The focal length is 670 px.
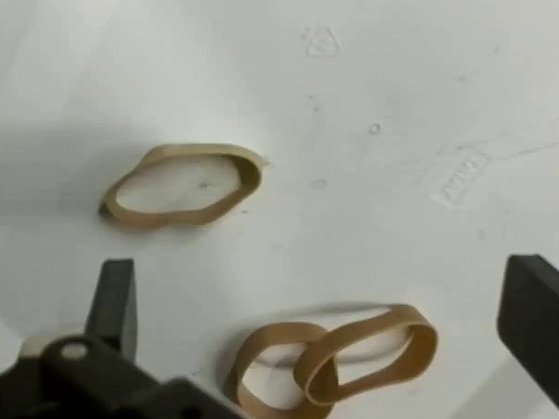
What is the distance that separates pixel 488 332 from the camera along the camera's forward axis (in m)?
0.254

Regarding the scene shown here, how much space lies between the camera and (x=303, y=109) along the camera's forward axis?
0.217 meters

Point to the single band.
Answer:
(165, 220)

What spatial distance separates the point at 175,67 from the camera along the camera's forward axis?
20.9 centimetres

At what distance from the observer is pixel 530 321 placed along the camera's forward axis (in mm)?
153

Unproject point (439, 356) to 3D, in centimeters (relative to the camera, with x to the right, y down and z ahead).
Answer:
(5.8, 5.4, 25.8)

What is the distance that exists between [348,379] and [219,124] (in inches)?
4.38

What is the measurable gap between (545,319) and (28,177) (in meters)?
0.159

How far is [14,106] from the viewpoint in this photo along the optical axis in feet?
0.681

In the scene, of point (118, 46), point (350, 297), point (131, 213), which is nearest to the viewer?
point (118, 46)

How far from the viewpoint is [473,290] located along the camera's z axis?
0.247 metres

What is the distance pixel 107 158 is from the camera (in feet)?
0.716

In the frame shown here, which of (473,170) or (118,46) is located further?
(473,170)

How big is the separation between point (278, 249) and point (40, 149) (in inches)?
3.44

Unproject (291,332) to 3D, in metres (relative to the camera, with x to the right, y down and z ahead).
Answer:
(0.004, 0.045, 0.247)

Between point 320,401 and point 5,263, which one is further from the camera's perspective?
point 320,401

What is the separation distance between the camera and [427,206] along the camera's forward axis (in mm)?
233

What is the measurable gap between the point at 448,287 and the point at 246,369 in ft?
0.255
